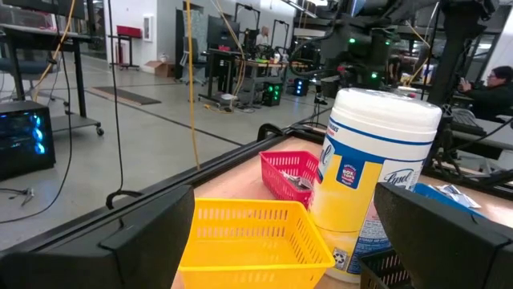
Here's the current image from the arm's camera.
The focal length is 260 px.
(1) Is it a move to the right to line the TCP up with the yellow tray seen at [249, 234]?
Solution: no
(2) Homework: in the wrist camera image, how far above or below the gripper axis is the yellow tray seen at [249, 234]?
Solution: down 6.7 in
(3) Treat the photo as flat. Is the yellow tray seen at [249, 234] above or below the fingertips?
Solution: below
